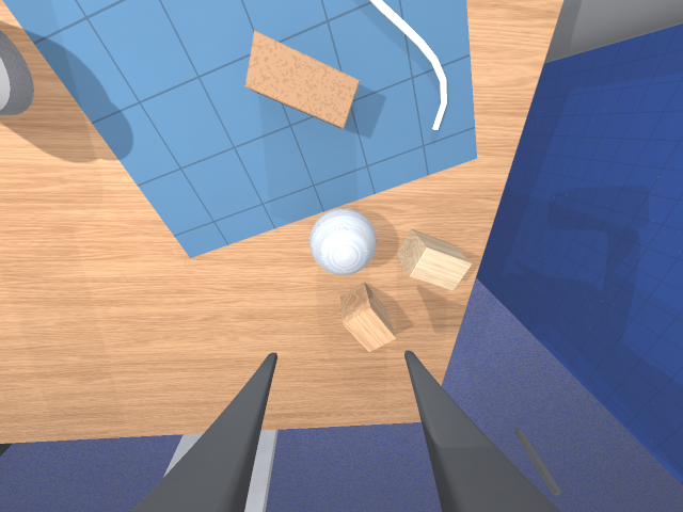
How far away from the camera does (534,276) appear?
58.3 centimetres

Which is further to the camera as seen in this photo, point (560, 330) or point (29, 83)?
point (560, 330)

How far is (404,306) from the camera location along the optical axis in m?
0.28

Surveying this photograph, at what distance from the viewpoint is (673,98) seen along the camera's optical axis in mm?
345

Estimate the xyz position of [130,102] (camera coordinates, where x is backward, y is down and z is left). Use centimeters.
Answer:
(-18.0, -11.2, 15.4)

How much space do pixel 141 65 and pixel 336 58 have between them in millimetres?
136

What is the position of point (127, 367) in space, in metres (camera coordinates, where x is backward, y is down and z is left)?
(-0.305, 0.138, 0.265)

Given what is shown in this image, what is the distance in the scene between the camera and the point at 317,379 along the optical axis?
1.100 ft

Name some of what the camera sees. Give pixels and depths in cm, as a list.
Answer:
- box [300,81]: 15.1 cm
- ball [343,241]: 18.2 cm
- block [432,260]: 20.7 cm

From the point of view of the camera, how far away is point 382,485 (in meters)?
2.15

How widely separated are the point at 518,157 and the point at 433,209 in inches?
22.68

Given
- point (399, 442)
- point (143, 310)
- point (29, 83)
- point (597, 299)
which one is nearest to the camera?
point (29, 83)

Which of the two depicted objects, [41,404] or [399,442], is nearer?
[41,404]

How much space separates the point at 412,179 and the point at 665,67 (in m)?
0.47

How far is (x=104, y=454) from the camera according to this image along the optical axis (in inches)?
66.30

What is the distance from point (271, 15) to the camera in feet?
0.53

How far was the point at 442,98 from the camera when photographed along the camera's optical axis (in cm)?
18.6

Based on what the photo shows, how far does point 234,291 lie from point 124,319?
0.13 metres
